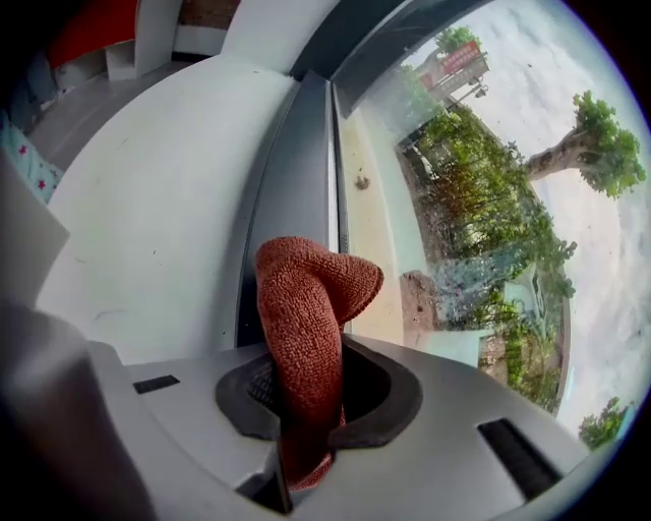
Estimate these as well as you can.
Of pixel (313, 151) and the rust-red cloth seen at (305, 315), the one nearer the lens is the rust-red cloth seen at (305, 315).
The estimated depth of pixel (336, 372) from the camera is 7.0 centimetres.
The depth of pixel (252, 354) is 6.9 centimetres.
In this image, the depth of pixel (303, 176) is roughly 14.5 centimetres.
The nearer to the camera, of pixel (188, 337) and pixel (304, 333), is pixel (304, 333).
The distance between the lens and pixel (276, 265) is 8.0 centimetres.
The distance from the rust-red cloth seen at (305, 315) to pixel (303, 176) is 13.3 centimetres.
